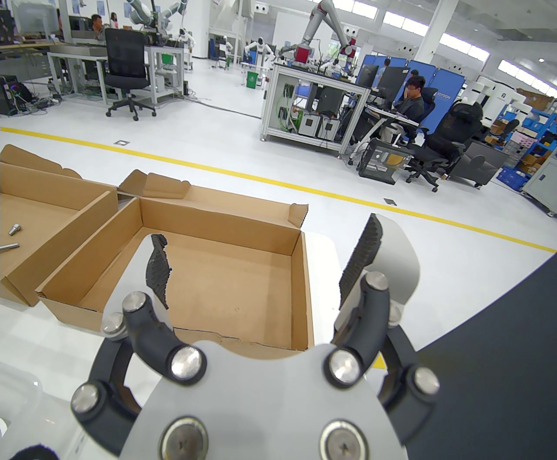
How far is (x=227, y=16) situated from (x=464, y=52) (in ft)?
20.971

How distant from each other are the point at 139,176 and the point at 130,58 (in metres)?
3.106

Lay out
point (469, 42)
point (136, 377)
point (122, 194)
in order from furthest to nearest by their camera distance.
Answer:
point (469, 42)
point (122, 194)
point (136, 377)

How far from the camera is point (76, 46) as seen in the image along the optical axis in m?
2.434

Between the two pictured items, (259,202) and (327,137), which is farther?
(327,137)

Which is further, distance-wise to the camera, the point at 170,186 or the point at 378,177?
the point at 378,177

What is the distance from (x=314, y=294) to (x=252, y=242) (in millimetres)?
153

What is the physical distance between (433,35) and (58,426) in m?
6.225

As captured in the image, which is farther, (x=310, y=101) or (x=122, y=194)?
(x=310, y=101)

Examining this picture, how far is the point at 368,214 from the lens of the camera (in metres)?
1.881

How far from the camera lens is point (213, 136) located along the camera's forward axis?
255.0 centimetres

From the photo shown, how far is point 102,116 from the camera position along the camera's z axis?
2.494 metres

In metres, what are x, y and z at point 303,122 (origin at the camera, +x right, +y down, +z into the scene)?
(0.427, -1.235, 2.543)

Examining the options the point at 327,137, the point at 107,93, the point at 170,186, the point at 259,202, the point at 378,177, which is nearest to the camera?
the point at 170,186

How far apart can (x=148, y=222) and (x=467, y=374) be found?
0.954 meters

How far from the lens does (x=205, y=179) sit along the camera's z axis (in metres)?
1.834

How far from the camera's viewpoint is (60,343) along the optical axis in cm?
24.2

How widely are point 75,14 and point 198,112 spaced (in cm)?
248.6

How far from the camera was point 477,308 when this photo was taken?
1.303 m

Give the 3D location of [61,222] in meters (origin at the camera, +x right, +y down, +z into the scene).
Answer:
(-0.398, 0.000, 0.388)

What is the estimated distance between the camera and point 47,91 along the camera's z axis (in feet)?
9.680

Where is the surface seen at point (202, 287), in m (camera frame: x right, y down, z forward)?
(-0.107, 0.105, 0.337)

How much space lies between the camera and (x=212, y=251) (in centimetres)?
40.1
